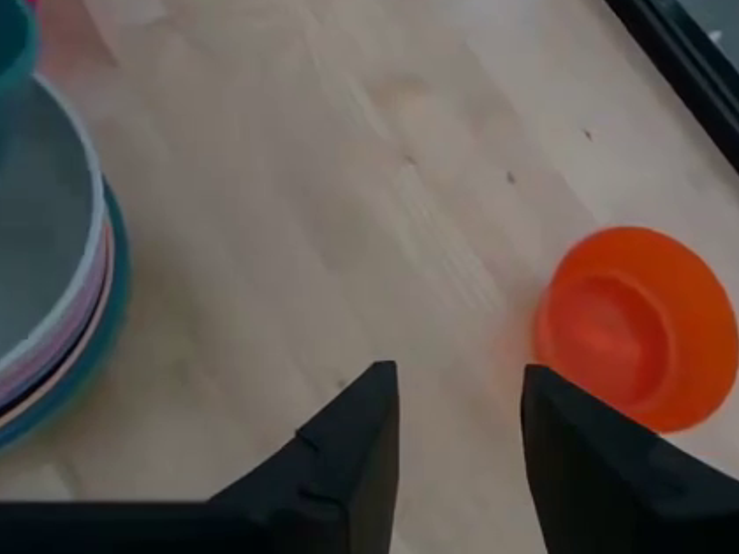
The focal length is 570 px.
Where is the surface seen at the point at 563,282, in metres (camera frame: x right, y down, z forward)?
(0.123, 0.003, 0.355)

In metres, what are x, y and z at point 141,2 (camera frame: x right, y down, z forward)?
(-0.149, -0.180, 0.386)

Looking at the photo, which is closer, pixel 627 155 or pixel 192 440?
pixel 192 440

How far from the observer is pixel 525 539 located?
1.012 ft

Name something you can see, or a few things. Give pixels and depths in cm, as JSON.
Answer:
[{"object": "small orange bowl", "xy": [636, 326], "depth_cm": 35.7}]

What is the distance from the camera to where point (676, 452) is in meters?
0.068

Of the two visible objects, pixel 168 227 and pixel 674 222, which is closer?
pixel 168 227

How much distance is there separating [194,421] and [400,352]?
0.389 ft

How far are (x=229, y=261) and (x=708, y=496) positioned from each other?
305mm

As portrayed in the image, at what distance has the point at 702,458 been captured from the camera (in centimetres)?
33.6

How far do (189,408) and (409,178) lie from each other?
0.191 meters

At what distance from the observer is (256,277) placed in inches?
13.24

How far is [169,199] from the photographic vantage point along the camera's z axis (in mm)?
345

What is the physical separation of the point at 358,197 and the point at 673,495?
1.026 feet

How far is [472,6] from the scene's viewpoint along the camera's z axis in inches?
16.56

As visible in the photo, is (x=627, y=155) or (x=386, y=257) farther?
(x=627, y=155)

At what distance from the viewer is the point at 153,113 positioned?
1.185 ft

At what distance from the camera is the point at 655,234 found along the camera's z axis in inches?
12.95
